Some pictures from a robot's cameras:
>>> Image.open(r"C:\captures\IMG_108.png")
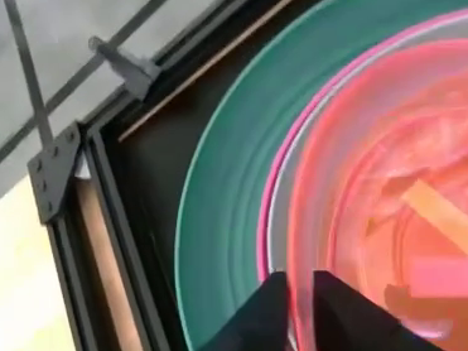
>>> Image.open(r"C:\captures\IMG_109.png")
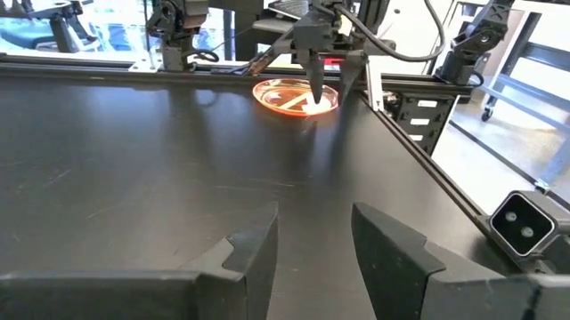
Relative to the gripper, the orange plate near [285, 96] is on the left.
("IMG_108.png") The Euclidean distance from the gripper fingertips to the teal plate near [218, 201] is 126 mm.
